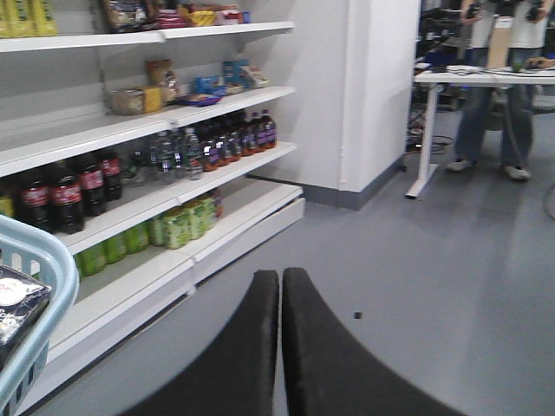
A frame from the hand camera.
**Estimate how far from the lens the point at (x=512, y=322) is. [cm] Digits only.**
153.9

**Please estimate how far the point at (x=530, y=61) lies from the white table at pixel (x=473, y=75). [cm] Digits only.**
41.4

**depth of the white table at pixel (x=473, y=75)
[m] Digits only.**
2.370

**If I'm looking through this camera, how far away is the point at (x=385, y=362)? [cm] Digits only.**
138.2

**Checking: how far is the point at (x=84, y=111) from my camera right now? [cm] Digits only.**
163.0

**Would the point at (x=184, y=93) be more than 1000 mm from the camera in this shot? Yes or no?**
Yes.

